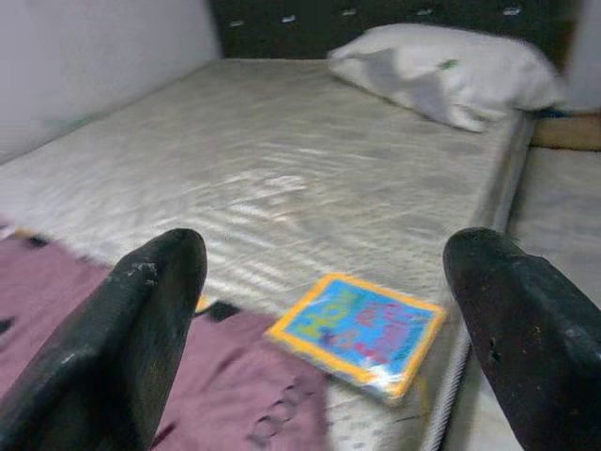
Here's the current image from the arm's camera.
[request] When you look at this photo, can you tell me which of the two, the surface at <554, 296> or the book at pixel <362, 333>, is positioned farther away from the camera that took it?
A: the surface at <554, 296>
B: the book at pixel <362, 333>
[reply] B
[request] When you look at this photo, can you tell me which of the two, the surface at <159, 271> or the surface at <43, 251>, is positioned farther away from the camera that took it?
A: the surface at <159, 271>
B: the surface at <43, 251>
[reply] B
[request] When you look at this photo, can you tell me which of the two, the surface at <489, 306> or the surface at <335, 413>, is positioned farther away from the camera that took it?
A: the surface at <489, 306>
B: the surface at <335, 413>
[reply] B
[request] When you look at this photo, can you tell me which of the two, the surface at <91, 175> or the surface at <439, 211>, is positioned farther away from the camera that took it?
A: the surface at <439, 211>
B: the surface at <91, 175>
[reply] B
